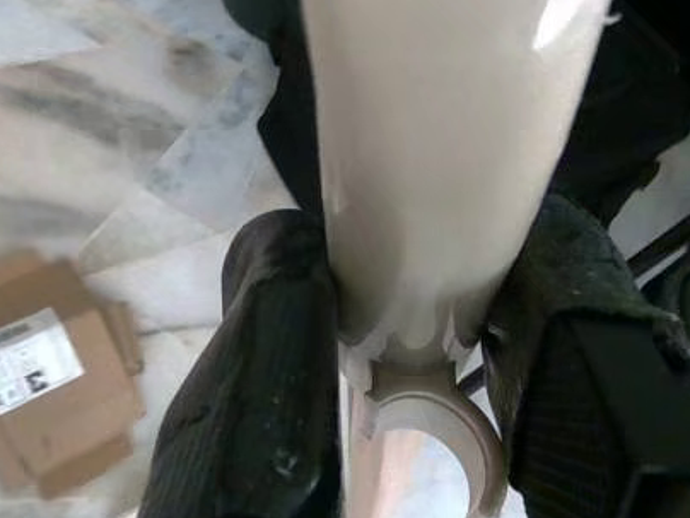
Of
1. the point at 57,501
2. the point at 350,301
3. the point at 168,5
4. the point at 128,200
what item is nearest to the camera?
the point at 350,301

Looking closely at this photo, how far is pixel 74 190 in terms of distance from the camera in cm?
87.3

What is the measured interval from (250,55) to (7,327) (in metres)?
0.565

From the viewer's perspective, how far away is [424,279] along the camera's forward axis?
73 mm

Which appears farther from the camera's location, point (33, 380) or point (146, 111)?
point (146, 111)

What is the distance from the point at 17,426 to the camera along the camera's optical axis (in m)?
0.694

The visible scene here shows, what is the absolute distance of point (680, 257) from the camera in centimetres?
59.0

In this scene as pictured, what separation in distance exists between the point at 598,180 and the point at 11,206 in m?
0.722

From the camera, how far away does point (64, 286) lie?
76.7cm

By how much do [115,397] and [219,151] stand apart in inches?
15.10

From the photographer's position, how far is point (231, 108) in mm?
1005

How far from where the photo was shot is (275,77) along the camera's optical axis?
1057 millimetres

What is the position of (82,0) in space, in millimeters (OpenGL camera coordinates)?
(-401, 395, -1021)

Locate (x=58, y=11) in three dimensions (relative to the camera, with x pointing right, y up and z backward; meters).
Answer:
(-0.429, 0.372, -0.999)

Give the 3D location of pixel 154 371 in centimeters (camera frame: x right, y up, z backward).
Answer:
(-22.1, -13.1, -79.6)

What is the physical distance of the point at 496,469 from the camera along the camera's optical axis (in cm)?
8.2

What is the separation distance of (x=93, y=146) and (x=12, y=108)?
12.2 centimetres

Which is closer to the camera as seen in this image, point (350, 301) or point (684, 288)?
point (350, 301)

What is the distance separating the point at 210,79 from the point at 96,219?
0.292 m

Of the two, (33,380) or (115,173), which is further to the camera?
(115,173)

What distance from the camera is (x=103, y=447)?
730mm

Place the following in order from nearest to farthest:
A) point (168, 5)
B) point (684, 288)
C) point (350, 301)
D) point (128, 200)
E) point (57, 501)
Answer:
1. point (350, 301)
2. point (684, 288)
3. point (57, 501)
4. point (128, 200)
5. point (168, 5)

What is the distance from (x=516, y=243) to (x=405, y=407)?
24 millimetres
